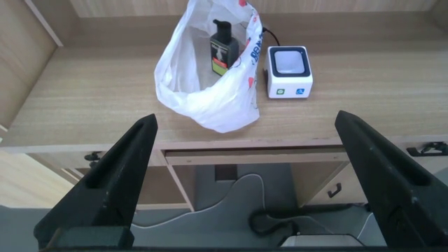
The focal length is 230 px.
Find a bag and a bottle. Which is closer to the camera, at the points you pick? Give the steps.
Bag: at (208, 97), depth ≈ 42.6 cm
Bottle: at (225, 45), depth ≈ 50.2 cm
Compare the depths: 42.6 < 50.2
Closer to the camera: bag
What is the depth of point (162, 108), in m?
0.528
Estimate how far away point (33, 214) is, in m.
1.169
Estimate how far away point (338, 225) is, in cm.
106.0
